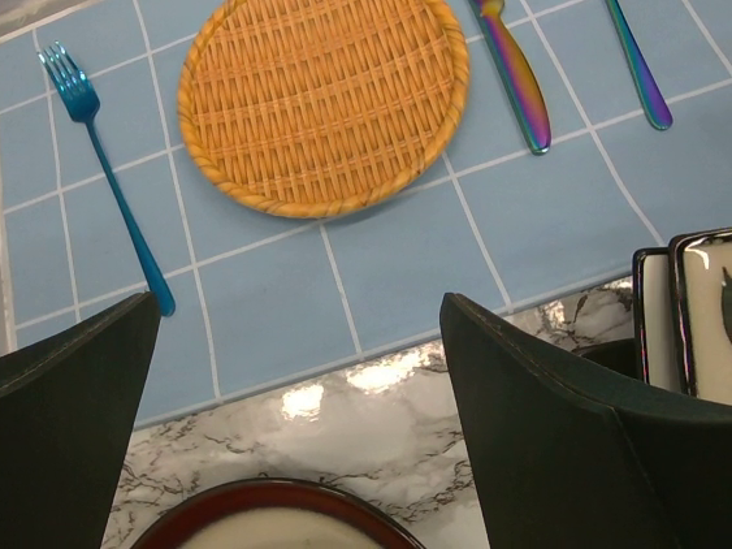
Operator: A person stands in front of the camera, facing it. Which of their hands, right or left, is nearer to the fork at (74,87)?
Robot: right
Operator: Pushed sideways the short way to the frame's border, which border does the glossy dark plate at (235,497) hit, left or right?
Robot: left
Operator: Swiping the fork at (74,87) toward the gripper: right or left, from the camera's view?
Robot: right
